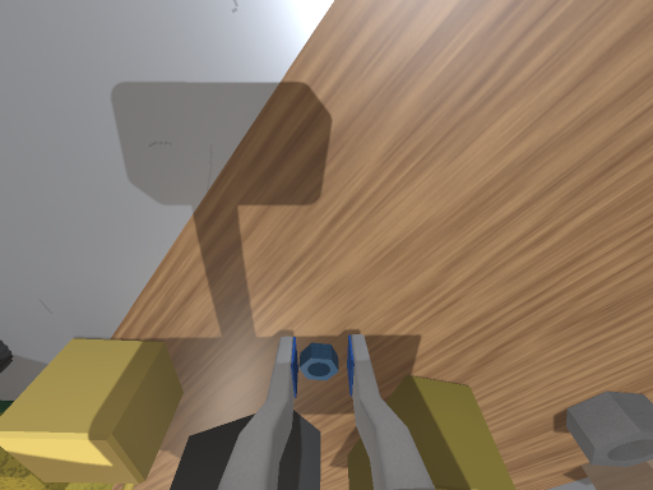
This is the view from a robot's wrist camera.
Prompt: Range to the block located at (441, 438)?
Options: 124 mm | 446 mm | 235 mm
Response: 124 mm

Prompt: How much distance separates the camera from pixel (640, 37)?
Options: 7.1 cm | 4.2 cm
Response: 7.1 cm

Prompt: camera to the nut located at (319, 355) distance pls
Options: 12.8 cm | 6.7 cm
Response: 12.8 cm

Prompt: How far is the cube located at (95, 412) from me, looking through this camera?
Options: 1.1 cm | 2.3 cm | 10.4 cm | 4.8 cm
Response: 10.4 cm

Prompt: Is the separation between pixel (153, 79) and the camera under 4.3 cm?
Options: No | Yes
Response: No

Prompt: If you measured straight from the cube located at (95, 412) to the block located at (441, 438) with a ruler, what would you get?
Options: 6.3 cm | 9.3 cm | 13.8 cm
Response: 13.8 cm

